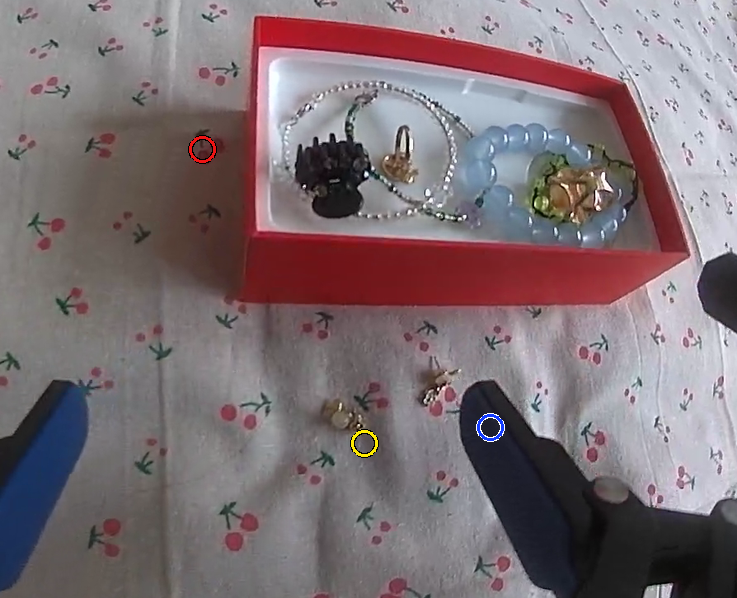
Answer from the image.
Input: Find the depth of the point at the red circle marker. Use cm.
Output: Around 19.5 cm.
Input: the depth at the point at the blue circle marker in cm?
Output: Around 10.2 cm.
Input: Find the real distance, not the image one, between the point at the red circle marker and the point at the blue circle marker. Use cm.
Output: Around 15.9 cm.
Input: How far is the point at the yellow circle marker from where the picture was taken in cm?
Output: Around 18.3 cm.
